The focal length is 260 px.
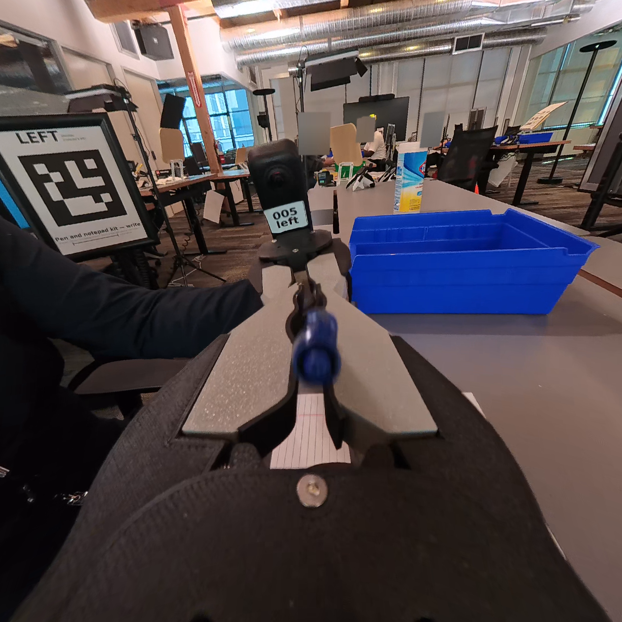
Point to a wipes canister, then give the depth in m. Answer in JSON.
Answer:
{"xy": [408, 178], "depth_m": 0.807}

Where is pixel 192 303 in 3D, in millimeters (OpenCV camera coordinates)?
(-169, -11, 373)

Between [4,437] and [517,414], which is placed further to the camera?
[4,437]

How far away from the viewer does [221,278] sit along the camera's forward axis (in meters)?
2.486

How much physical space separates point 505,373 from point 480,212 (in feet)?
1.083

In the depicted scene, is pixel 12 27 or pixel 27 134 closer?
pixel 27 134

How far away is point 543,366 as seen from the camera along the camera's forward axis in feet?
0.956

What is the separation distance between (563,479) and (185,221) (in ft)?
18.247

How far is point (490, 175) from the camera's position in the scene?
4392 millimetres

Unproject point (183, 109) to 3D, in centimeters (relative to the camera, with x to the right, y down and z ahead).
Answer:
(-101.3, -159.5, 206.8)

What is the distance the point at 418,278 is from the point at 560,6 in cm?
755.8

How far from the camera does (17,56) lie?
3029 millimetres

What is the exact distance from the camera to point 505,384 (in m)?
0.274

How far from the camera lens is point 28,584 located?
0.844 feet

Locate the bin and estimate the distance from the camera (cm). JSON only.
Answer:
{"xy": [464, 269], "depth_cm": 33.9}

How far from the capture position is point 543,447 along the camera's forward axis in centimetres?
21.8

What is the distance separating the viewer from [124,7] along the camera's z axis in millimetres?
3585

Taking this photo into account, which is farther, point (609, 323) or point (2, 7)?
point (2, 7)

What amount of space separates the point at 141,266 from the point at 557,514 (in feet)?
7.300
